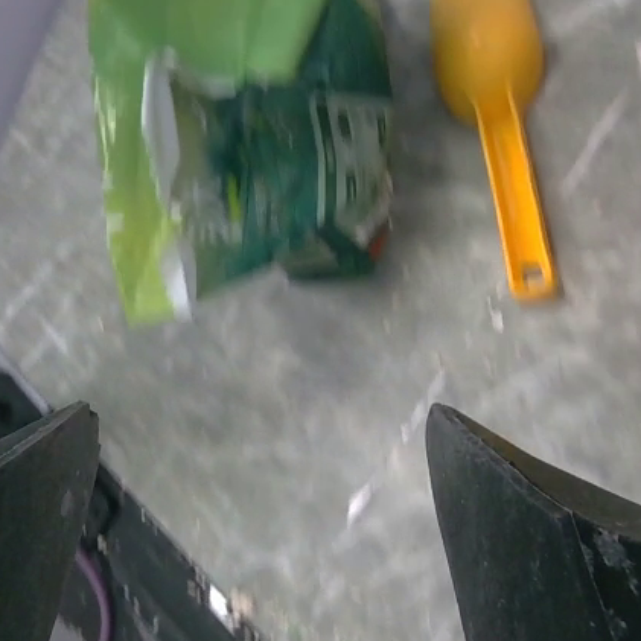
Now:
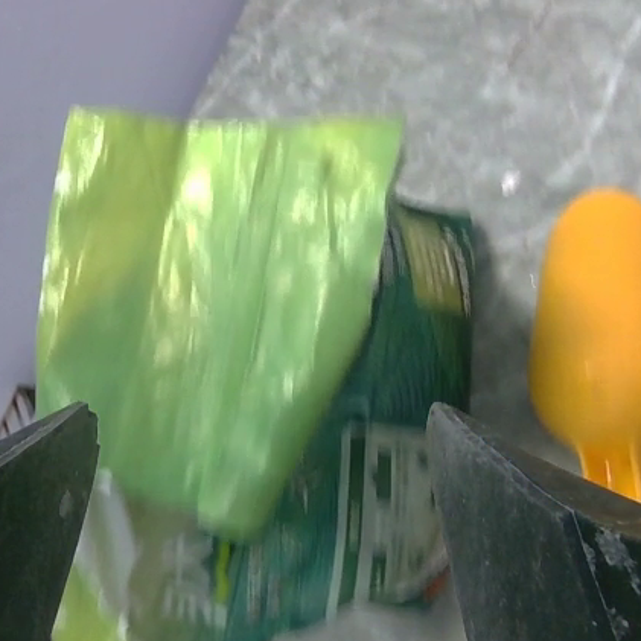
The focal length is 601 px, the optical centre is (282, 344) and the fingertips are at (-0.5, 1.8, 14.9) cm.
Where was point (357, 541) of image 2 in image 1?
[333, 164]
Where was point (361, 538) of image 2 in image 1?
[336, 162]
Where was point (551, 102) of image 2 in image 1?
out of view
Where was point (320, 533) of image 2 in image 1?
[306, 161]
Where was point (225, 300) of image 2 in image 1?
out of view
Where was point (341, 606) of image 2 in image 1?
[327, 217]
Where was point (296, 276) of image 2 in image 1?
out of view
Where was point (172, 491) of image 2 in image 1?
[224, 56]
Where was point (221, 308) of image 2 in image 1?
out of view
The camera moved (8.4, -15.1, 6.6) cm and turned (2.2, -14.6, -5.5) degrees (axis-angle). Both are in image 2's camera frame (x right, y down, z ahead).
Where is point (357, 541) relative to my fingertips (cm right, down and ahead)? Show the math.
In image 1: (333, 164)
Lens distortion: small
Without the rotation = (333, 164) rotated by (-2.2, 14.6, 5.5) degrees = (510, 193)
Shift in y = 193 − 541 = -348 px
Pixels from centre = 193 − 344 = -151 px
Depth = (focal length × move down − pixels from centre × move ahead) ÷ shift = (601 × (-15.1) − (-151) × 6.6) ÷ (-348) = (-9075.1 − (-996.6)) ÷ (-348) = -8078.5 ÷ (-348) = 23.2 cm
Right of the camera = (x − centre x) × depth ÷ focal length = (357 − 282) × 23.2 ÷ 601 = 2.9 cm
Down from the camera = (y − centre y) × depth ÷ focal length = (541 − 344) × 23.2 ÷ 601 = 7.6 cm
From the fingertips = (right, down, depth) − fingertips = (2.9, 7.6, 23.2) − (-0.5, 1.8, 14.9) = (3.4, 5.8, 8.3) cm
Between the fingers? no
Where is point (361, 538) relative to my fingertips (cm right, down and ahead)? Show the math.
In image 1: (336, 162)
Lens distortion: small
Without the rotation = (336, 162) rotated by (-2.2, 14.6, 5.5) degrees = (513, 191)
Shift in y = 191 − 538 = -347 px
Pixels from centre = 191 − 344 = -153 px
Depth = (focal length × move down − pixels from centre × move ahead) ÷ shift = (601 × (-15.1) − (-153) × 6.6) ÷ (-347) = (-9075.1 − (-1009.8)) ÷ (-347) = -8065.3 ÷ (-347) = 23.2 cm
Right of the camera = (x − centre x) × depth ÷ focal length = (361 − 282) × 23.2 ÷ 601 = 3.0 cm
Down from the camera = (y − centre y) × depth ÷ focal length = (538 − 344) × 23.2 ÷ 601 = 7.5 cm
From the fingertips = (right, down, depth) − fingertips = (3.0, 7.5, 23.2) − (-0.5, 1.8, 14.9) = (3.5, 5.7, 8.3) cm
Between the fingers? no
